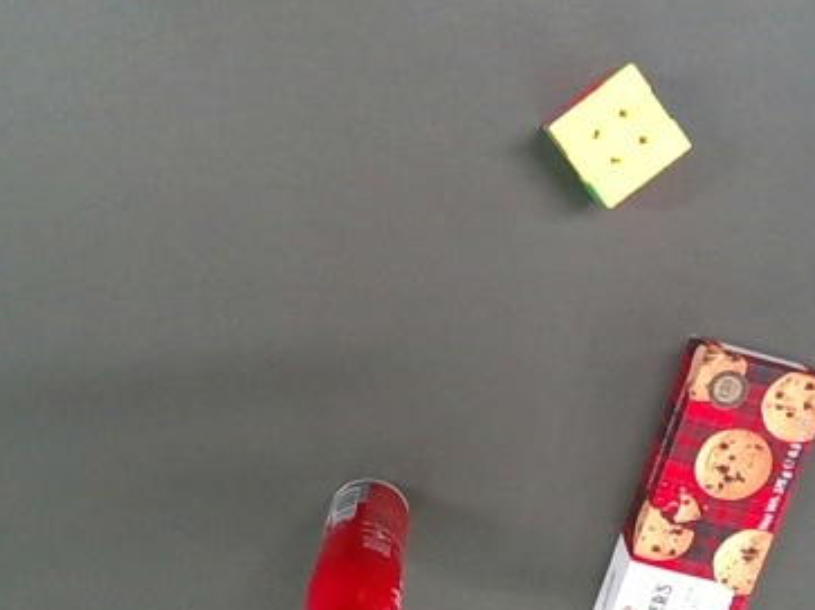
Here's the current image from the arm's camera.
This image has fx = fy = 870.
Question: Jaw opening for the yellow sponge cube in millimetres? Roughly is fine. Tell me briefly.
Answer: Something like 56 mm.

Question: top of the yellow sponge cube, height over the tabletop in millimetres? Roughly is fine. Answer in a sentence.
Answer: Its top is 54 mm up.

